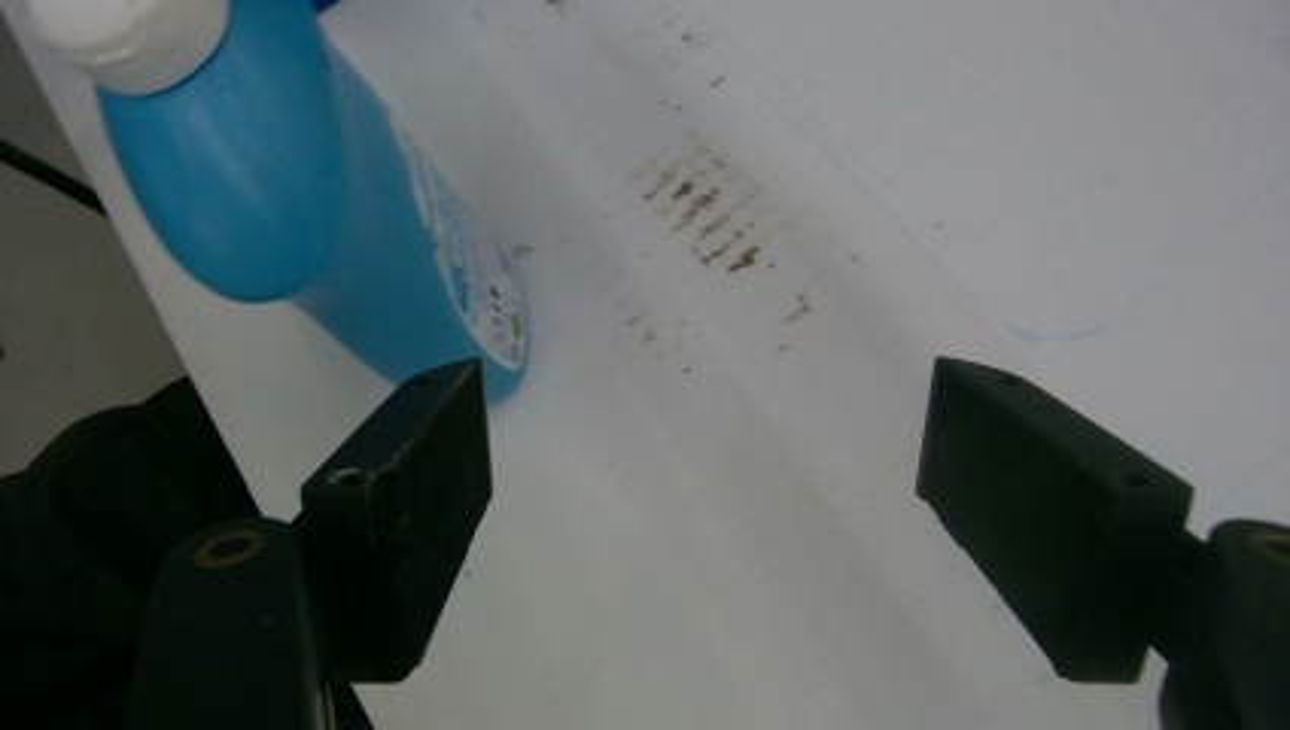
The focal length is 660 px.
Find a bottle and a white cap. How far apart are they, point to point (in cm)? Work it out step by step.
Bottle: pixel (302, 205), depth ≈ 14.8 cm
White cap: pixel (141, 41), depth ≈ 12.3 cm
Difference in the image plane ≈ 3.1 cm
Depth difference = 14.8 - 12.3 = 2.5 cm
Total distance = √(difference in the image plane² + depth difference²) = √(3.1² + 2.5²) = 4.0 cm
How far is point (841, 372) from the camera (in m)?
0.274
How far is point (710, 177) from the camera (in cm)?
30.6
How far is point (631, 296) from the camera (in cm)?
29.5
